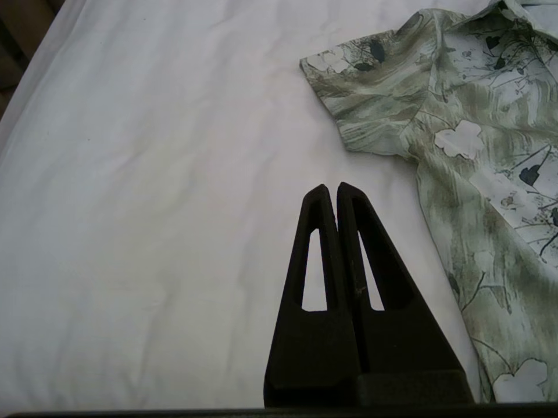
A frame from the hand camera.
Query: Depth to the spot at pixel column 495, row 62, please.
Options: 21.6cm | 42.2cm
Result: 42.2cm
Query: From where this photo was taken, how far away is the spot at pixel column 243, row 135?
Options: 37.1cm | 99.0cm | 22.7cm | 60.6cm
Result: 37.1cm
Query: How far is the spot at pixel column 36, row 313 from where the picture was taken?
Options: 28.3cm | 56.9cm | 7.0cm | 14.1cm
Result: 28.3cm
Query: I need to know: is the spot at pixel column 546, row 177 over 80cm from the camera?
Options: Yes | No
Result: No
